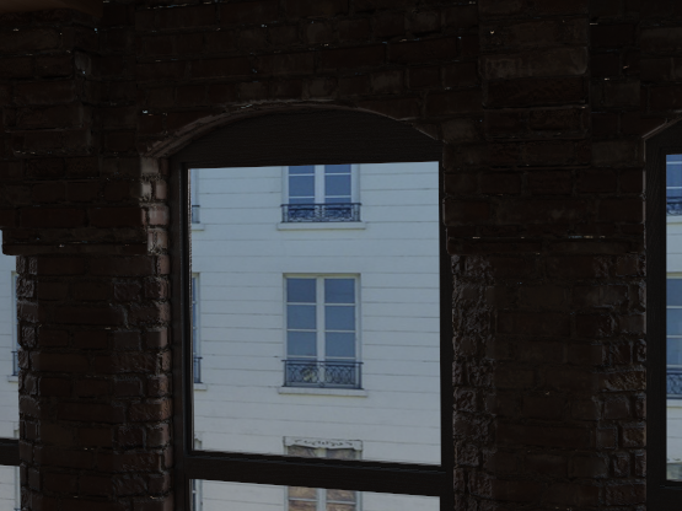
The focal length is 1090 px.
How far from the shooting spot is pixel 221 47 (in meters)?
3.22

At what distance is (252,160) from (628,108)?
1.17 meters

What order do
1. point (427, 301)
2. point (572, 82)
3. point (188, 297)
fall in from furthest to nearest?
point (188, 297) → point (427, 301) → point (572, 82)

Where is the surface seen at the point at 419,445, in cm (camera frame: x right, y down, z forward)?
(24, 58, 333)

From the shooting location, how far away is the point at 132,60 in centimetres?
330

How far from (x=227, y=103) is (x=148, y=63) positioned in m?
0.29

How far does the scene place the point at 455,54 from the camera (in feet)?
9.90

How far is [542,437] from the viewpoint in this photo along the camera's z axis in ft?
9.92

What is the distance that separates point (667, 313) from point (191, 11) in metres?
1.64

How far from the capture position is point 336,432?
3.40 meters

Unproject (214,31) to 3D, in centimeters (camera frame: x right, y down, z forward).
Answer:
(-38, -67, 322)

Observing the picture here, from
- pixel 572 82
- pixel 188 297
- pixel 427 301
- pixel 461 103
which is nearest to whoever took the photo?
pixel 572 82

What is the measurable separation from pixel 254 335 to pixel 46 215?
76 cm

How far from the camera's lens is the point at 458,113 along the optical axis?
302cm

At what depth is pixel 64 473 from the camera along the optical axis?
347 cm

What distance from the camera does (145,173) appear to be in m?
3.34

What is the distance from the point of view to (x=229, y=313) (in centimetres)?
349

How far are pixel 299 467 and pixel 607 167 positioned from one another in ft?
4.33

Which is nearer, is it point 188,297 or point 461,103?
point 461,103

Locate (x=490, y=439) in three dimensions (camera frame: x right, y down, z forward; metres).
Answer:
(0.42, 0.52, 3.07)

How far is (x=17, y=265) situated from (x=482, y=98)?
64.3 inches

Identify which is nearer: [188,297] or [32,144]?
[32,144]

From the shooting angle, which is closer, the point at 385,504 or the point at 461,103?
the point at 461,103
